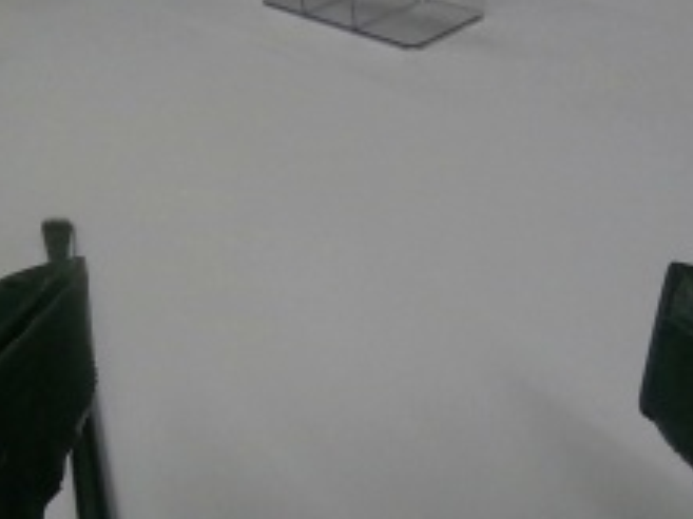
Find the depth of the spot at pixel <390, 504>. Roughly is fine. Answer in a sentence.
The spot at pixel <390, 504> sits 158 mm from the camera.
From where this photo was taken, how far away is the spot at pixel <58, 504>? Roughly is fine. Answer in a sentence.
From the viewpoint of this photo, the spot at pixel <58, 504> is 163 mm away.
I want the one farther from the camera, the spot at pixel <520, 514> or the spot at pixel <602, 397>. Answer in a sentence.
Between the spot at pixel <602, 397> and the spot at pixel <520, 514>, the one that lies farther from the camera is the spot at pixel <602, 397>.
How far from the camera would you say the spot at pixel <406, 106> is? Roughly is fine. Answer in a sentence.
Measured from the camera, the spot at pixel <406, 106> is 308 mm away.
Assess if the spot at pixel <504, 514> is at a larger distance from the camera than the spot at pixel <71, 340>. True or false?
True.
